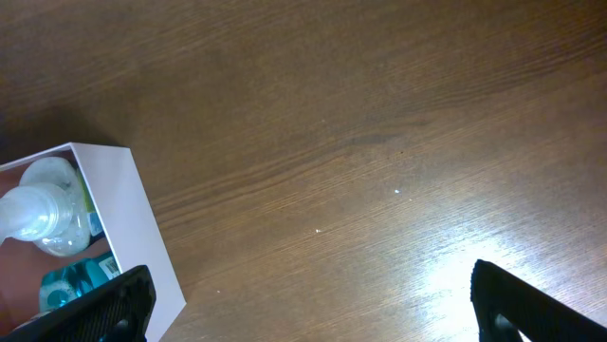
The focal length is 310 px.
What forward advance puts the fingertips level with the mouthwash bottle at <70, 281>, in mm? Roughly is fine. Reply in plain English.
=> 103 millimeters ahead.
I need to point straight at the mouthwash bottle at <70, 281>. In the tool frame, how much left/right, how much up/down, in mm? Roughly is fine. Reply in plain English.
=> In the gripper's own frame, pointing the fingers straight at the mouthwash bottle at <70, 281> calls for a shift of 176 millimeters left and 103 millimeters down.
